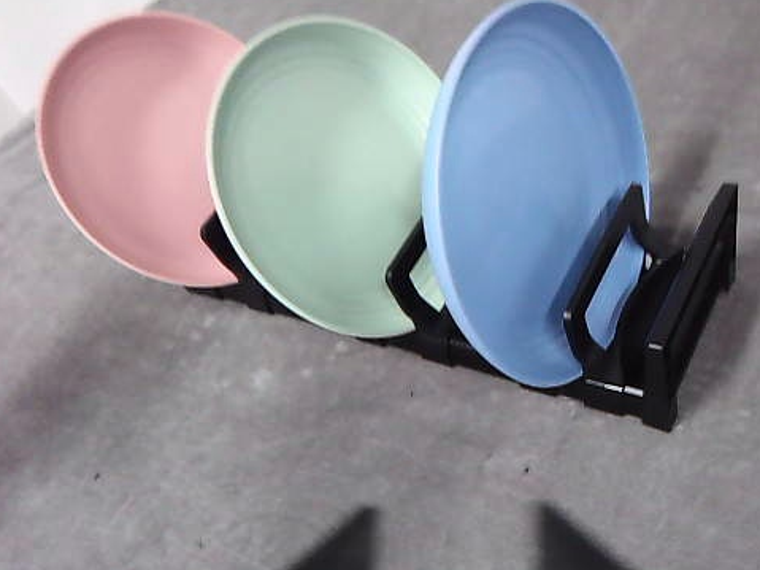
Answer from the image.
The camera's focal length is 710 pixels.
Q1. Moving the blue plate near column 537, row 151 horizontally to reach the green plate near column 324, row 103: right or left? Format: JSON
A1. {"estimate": "left"}

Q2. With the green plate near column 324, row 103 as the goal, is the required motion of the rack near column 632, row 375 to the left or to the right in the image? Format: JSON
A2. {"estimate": "left"}

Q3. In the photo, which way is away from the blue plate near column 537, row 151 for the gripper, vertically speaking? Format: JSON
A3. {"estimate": "down"}

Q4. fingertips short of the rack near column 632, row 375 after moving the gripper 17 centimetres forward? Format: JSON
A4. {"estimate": true}

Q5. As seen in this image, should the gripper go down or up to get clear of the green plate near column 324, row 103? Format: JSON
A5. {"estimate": "down"}

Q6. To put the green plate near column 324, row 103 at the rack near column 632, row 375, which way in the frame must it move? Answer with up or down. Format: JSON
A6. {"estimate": "down"}

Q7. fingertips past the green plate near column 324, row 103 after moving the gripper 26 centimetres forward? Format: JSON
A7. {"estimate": false}

